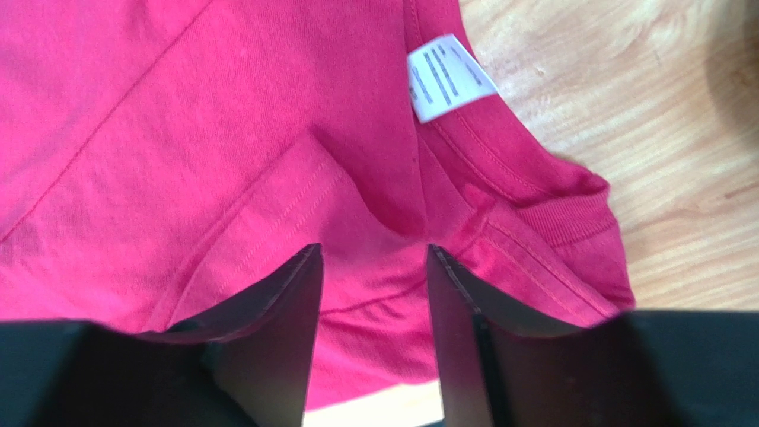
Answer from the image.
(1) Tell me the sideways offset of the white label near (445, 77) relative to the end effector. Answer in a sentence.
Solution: Compared with the fingertips, the white label near (445, 77) sits off to the side by 2.7 centimeters to the right.
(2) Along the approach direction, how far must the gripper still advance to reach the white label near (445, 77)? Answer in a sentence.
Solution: Ignoring sideways offset, the white label near (445, 77) is ahead of the fingertips along the gripper's pointing direction by 4.5 centimeters.
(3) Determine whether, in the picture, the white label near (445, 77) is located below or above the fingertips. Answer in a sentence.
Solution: In the picture, the white label near (445, 77) is above the fingertips.
